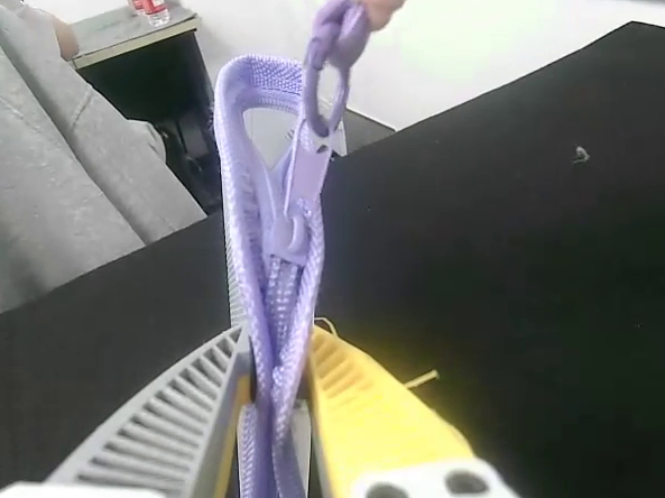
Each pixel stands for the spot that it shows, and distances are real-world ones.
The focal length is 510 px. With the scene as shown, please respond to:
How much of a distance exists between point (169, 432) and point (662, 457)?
0.25 m

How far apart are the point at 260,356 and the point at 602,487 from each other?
0.690 ft

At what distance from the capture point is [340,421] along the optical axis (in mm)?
95

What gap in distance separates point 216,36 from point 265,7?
18.9cm

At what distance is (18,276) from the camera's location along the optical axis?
52.9 centimetres

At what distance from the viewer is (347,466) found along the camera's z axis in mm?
85

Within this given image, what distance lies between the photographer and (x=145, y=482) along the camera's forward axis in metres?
0.08

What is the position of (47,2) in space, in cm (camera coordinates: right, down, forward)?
(-89.8, -77.6, 159.1)

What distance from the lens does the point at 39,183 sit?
0.51m

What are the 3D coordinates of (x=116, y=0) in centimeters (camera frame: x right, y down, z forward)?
(-70.7, -81.2, 165.7)

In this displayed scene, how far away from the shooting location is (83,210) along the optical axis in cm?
53.0

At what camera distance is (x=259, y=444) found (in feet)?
0.39

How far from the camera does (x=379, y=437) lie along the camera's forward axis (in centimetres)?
9.0

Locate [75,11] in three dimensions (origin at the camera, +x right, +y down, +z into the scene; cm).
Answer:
(-82.6, -76.3, 162.8)

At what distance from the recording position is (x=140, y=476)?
0.08m
